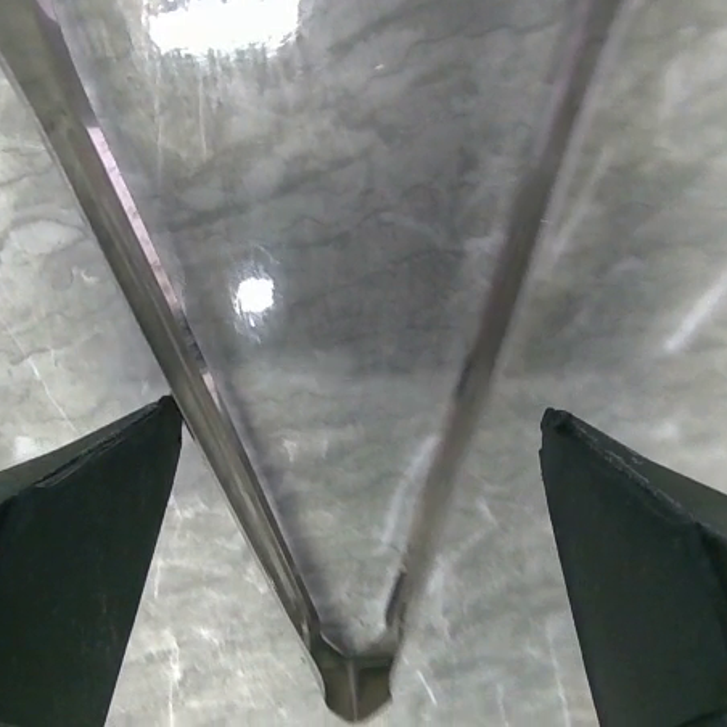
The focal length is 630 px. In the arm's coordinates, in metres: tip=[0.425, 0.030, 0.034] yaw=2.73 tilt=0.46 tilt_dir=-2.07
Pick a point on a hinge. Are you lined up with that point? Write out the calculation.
Hinge: at (351, 682)
Going straight down, the gripper lands at: (359, 379)
Gap right in the picture ≈ -0.005 m
Gap up in the picture ≈ -0.126 m
Picture right, in the arm's axes = (cos(yaw), sin(yaw)) = (cos(2.73), sin(2.73)) = (-0.916, 0.400)
Picture up, in the arm's axes = (-sin(yaw), cos(yaw)) = (-0.400, -0.916)
Move = gap right × picture right + gap up × picture up = -0.005 × (-0.916, 0.400) + (-0.126) × (-0.400, -0.916) = (0.055, 0.113) m
New position = tip + move = (0.425, 0.030) + (0.055, 0.113) = (0.480, 0.143) m
Distance to move = √(0.055² + 0.113²) = 0.126 m
Lined up (within 0.02 m)? 0.126 ≥ 0.02, so no
